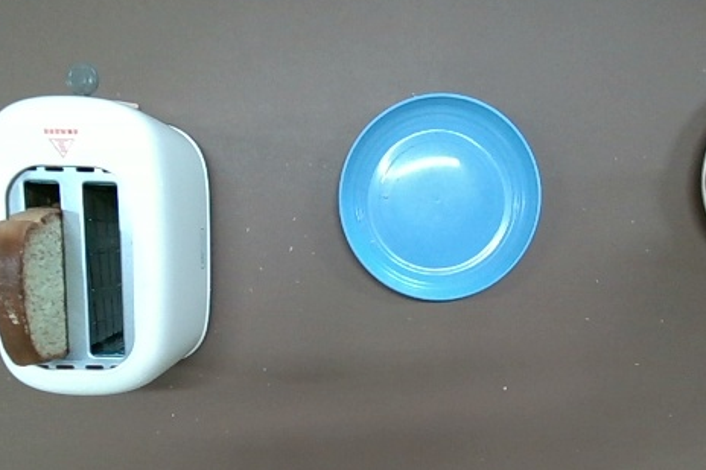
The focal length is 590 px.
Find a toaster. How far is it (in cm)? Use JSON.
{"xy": [124, 174], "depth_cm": 42.3}
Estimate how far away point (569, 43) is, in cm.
58.2
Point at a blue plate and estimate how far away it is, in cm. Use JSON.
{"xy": [442, 180], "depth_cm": 59.0}
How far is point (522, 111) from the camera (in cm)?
59.1
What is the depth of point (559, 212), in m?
0.61
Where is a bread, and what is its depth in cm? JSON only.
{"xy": [28, 241], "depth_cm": 37.8}
